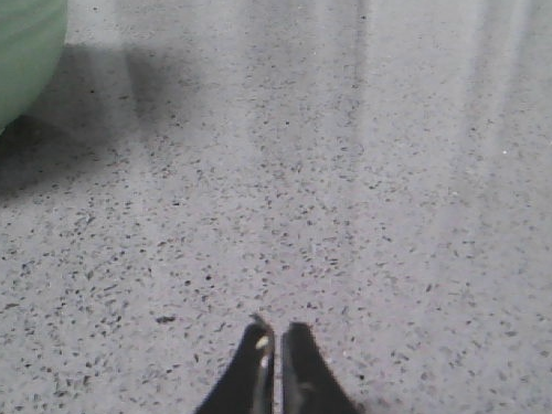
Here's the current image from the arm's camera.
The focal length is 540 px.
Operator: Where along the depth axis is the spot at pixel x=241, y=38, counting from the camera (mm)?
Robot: I'd estimate 398 millimeters.
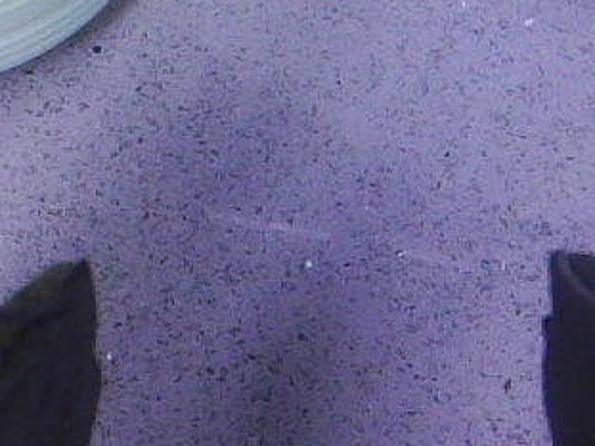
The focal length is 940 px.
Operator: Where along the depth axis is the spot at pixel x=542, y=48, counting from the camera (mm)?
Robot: I'd estimate 383 millimeters.
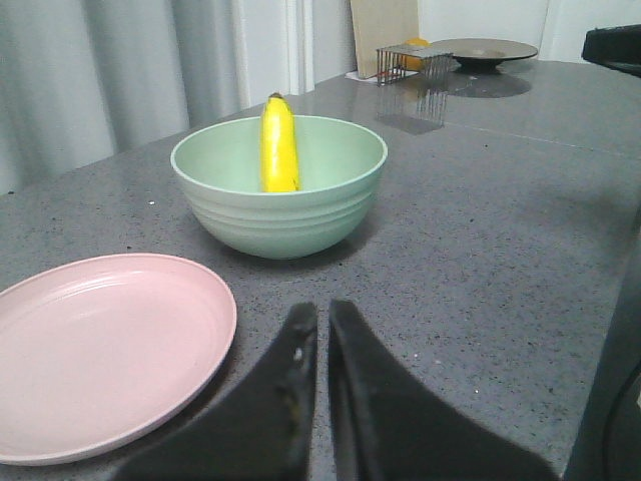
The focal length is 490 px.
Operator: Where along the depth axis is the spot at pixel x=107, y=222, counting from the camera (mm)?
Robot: I'd estimate 534 millimeters.
